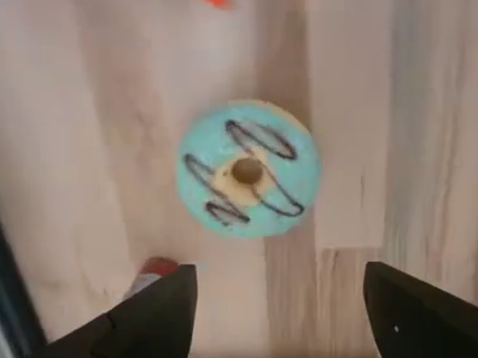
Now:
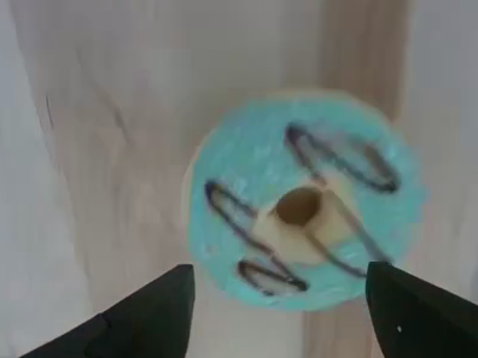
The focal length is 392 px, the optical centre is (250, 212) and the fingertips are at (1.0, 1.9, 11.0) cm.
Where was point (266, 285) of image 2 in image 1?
[223, 218]
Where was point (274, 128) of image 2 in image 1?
[220, 123]
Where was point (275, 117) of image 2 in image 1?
[221, 117]
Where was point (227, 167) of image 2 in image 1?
[195, 146]
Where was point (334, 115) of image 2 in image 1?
[254, 114]
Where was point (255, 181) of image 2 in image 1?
[211, 153]
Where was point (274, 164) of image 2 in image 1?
[221, 143]
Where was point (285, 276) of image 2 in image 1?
[235, 212]
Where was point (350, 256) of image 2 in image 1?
[275, 201]
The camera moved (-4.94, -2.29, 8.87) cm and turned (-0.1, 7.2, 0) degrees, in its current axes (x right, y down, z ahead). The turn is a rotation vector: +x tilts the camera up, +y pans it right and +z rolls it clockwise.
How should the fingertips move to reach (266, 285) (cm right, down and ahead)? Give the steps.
Same point in image 1: (223, 218)
Lens distortion: small
Without the rotation = (223, 218) rotated by (0.1, -7.2, 0) degrees = (173, 217)
Disparity in x = 173 - 266 = -93 px
Pixels from centre = 173 - 250 = -77 px
Depth = (focal length × move right - pixels from centre × move ahead) / disparity = (392 × (-4.94) - (-77) × 8.87) / (-93) = (-1936.48 - (-682.99)) / (-93) = -1253.49 / (-93) = 13.5 cm
Right of the camera = (x - centre x) × depth / focal length = (266 - 250) × 13.5 / 392 = 0.6 cm
Down from the camera = (y - centre y) × depth / focal length = (285 - 212) × 13.5 / 392 = 2.5 cm
From the fingertips = (right, down, depth) - fingertips = (0.6, 2.5, 13.5) - (1.0, 1.9, 11.0) = (-0.4, 0.6, 2.5) cm
Between the fingers? no
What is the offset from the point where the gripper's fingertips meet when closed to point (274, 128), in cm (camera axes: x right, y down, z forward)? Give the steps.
Same point in image 1: (220, 123)
Lens distortion: small
Without the rotation = (220, 123) rotated by (0.1, -7.2, 0) degrees = (170, 121)
Disparity in x = 170 - 274 = -104 px
Pixels from centre = 170 - 250 = -80 px
Depth = (focal length × move right - pixels from centre × move ahead) / disparity = (392 × (-4.94) - (-80) × 8.87) / (-104) = (-1936.48 - (-709.6)) / (-104) = -1226.88 / (-104) = 11.8 cm
Right of the camera = (x - centre x) × depth / focal length = (274 - 250) × 11.8 / 392 = 0.7 cm
Down from the camera = (y - centre y) × depth / focal length = (128 - 212) × 11.8 / 392 = -2.5 cm
From the fingertips = (right, down, depth) - fingertips = (0.7, -2.5, 11.8) - (1.0, 1.9, 11.0) = (-0.3, -4.4, 0.8) cm
Between the fingers? no
